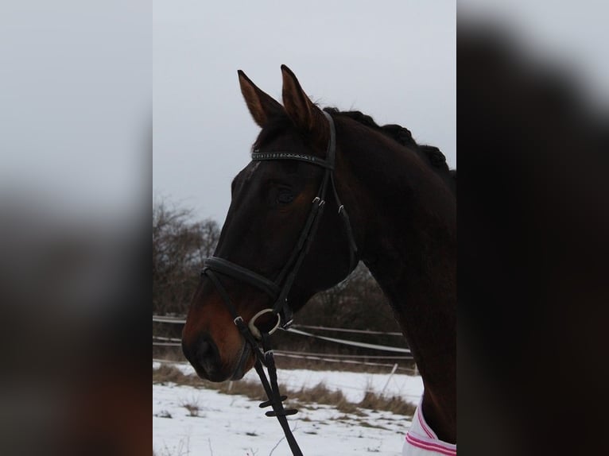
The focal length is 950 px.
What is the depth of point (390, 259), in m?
2.078
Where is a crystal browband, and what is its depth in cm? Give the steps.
Position in the image: (291, 157)
Edge pixels: (252, 152), (333, 166)
Span in the image = √((333 - 252)² + (166 - 152)²) = 82 px
Physical span ≈ 17.9 cm
Distance = focal length × physical span / span in the image = 950 × 17.9 / 82 = 207.4 cm
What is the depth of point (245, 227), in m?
2.017
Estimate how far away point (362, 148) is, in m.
2.127
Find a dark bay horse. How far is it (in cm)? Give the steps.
Position in the image: (370, 231)
Edge pixels: (239, 72), (455, 441)
Span in the image = √((455 - 239)² + (441 - 72)²) = 428 px
Physical span ≈ 93.3 cm
Distance = focal length × physical span / span in the image = 950 × 93.3 / 428 = 207.1 cm
